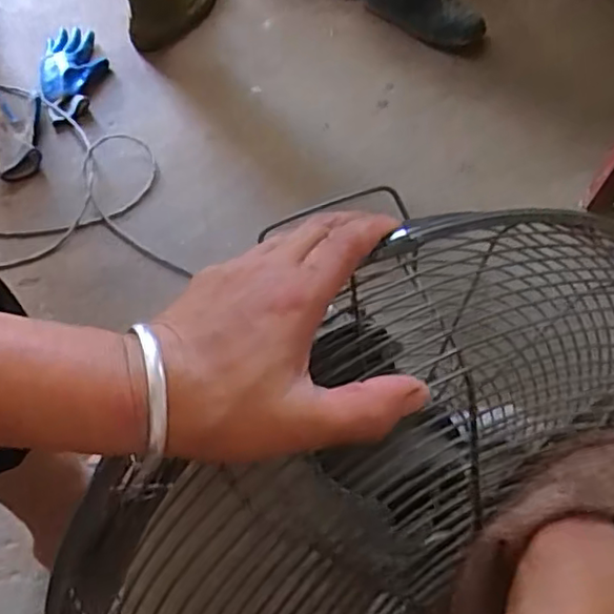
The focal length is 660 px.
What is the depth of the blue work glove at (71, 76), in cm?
115.6
